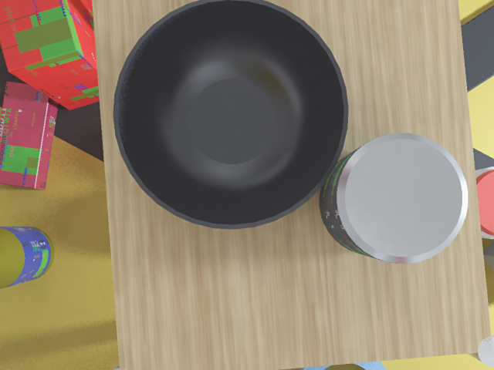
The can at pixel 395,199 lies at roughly 0.420 metres from the camera.
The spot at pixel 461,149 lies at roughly 0.531 metres from the camera.
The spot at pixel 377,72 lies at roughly 0.534 metres from the camera.
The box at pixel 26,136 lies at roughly 0.823 metres from the camera.
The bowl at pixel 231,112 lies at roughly 0.528 metres from the camera.
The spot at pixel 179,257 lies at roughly 0.527 metres from the camera.
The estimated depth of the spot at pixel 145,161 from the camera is 0.500 metres.
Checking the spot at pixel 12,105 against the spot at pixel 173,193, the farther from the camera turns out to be the spot at pixel 12,105.
